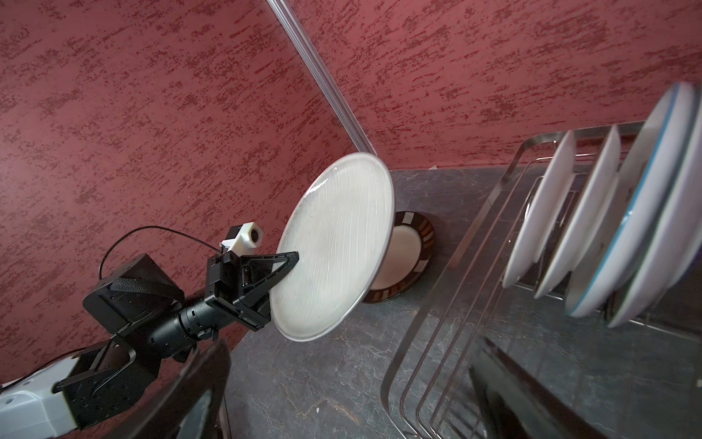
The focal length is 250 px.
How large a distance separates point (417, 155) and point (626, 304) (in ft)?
1.950

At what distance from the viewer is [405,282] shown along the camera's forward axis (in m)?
0.436

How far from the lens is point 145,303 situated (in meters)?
0.291

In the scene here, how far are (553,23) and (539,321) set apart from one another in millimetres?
377

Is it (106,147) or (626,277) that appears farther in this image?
(106,147)

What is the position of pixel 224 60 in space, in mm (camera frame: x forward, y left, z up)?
(606, 301, 354)

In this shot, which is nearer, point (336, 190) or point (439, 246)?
point (336, 190)

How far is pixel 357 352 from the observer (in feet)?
1.384

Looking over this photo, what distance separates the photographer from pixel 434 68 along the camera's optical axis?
1.647ft

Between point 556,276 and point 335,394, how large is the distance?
13.61 inches

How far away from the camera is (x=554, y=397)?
6.7cm

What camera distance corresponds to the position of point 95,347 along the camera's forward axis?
303mm

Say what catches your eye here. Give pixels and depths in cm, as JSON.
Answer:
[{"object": "brown plate", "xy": [408, 258], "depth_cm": 48.3}, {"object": "white plate", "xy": [333, 247], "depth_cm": 27.9}, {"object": "racked plates", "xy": [592, 228], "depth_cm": 21.6}]

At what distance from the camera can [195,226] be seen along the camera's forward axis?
2.014ft

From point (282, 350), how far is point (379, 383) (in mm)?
255

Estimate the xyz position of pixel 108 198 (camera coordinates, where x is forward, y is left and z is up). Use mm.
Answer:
(523, 507, 32)

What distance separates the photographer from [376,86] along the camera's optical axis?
641 millimetres

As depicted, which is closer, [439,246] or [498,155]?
[439,246]
